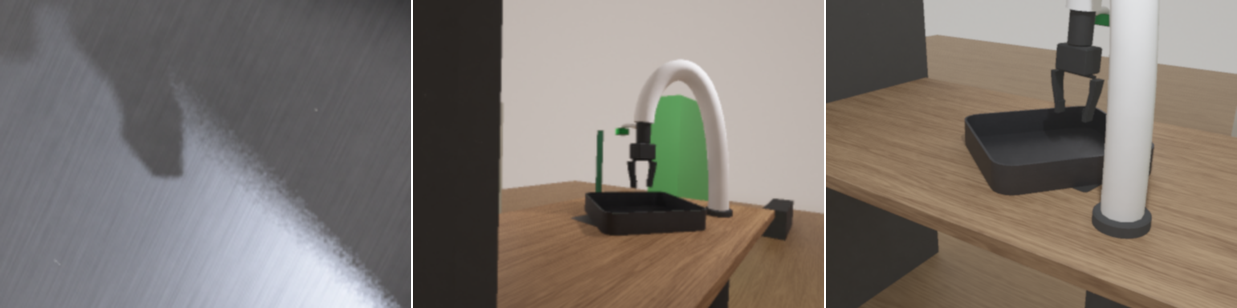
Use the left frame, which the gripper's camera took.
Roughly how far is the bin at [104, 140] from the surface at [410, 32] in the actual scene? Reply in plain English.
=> 4.5 in or so.
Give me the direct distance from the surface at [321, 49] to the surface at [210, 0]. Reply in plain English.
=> Close to 1.7 in.
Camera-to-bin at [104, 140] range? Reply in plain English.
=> Somewhere near 9.8 in.
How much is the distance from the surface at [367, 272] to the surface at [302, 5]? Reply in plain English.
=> Around 3.9 in, point to point.
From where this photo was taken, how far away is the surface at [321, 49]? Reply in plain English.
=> That's 9.8 in.
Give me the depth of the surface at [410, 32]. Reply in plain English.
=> Looks like 9.8 in.
